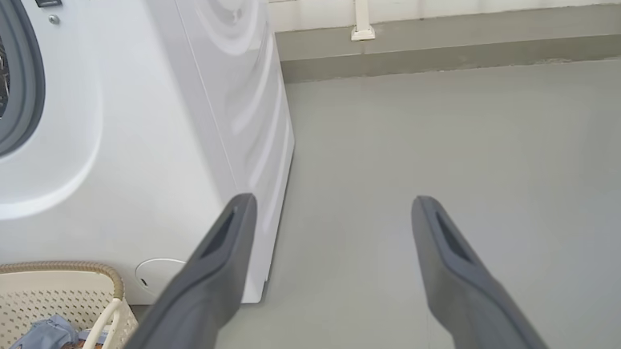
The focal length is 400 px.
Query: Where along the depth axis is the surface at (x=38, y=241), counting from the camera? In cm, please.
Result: roughly 51.1 cm
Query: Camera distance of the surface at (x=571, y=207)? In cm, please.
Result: roughly 63.4 cm
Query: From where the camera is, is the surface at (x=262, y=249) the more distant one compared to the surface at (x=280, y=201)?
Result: nope
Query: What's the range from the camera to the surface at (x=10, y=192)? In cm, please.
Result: roughly 48.2 cm
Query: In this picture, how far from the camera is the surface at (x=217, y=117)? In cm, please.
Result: roughly 43.9 cm
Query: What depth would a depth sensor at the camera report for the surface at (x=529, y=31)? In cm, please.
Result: roughly 102.7 cm
